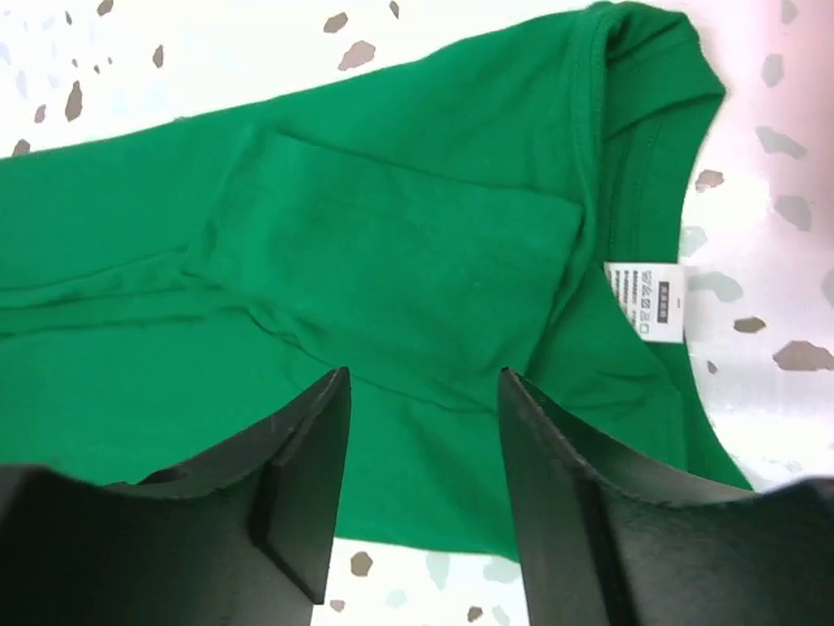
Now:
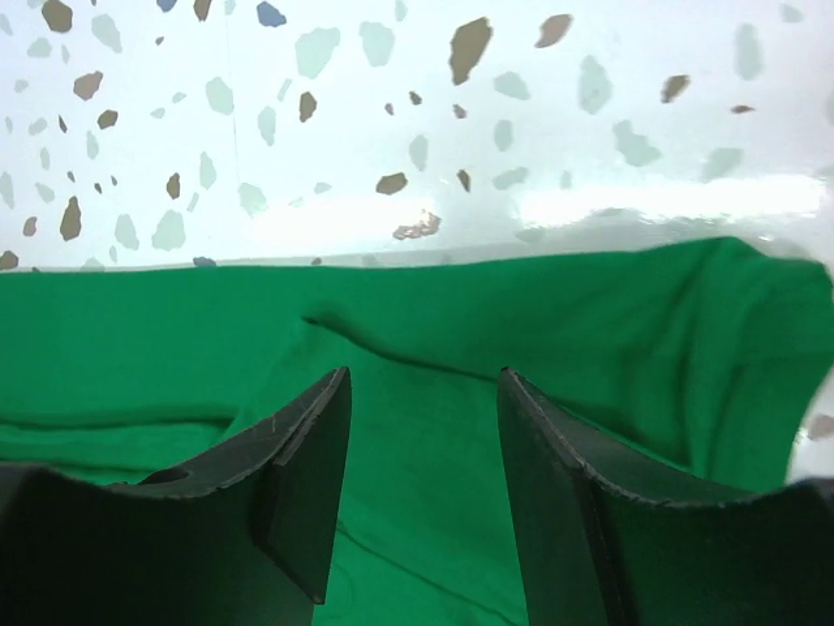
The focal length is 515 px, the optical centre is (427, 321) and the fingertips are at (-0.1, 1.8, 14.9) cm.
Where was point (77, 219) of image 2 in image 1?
[79, 101]
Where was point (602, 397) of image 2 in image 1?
[510, 167]
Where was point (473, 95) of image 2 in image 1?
out of view
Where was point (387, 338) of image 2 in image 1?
[324, 134]
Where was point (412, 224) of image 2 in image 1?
[353, 56]
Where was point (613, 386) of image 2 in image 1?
[519, 155]
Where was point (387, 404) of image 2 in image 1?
[326, 196]
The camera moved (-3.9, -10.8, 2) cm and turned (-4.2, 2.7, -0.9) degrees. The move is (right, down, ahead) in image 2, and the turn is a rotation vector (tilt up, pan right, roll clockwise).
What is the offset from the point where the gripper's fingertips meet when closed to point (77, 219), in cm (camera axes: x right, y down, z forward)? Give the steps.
In image 1: (79, 101)
Lens distortion: small
Corrected for the turn = (79, 101) rotated by (4.2, -2.7, 0.9) degrees = (33, 40)
Parallax in y = 40 - 219 = -179 px
Pixels from centre = 40 - 321 = -281 px
Depth = (focal length · move down - pixels from centre · move ahead) / parallax = (515 · (-10.8) - (-281) · 2) / (-179) = (-5562 - (-562)) / (-179) = -5000 / (-179) = 27.9 cm
Right of the camera ≈ -19.3 cm
Down from the camera ≈ -5.6 cm
Offset = (right, down, depth) - fingertips = (-19.3, -5.6, 27.9) - (-0.1, 1.8, 14.9) = (-19.2, -7.4, 13.0) cm
If I closed now, would that point be between the fingertips? no
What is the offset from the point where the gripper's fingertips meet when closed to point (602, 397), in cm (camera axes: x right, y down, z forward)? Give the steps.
In image 1: (510, 167)
Lens distortion: small
Corrected for the turn = (510, 167) rotated by (4.2, -2.7, 0.9) degrees = (490, 127)
Parallax in y = 127 - 397 = -270 px
Pixels from centre = 127 - 321 = -194 px
Depth = (focal length · move down - pixels from centre · move ahead) / parallax = (515 · (-10.8) - (-194) · 2) / (-270) = (-5562 - (-388)) / (-270) = -5174 / (-270) = 19.2 cm
Right of the camera = (x - centre x) · depth / focal length = (602 - 427) · 19.2 / 515 = 6.5 cm
Down from the camera = (y - centre y) · depth / focal length = (397 - 321) · 19.2 / 515 = 2.8 cm
Offset = (right, down, depth) - fingertips = (6.5, 2.8, 19.2) - (-0.1, 1.8, 14.9) = (6.6, 1.0, 4.3) cm
If I closed now, would that point be between the fingertips? no
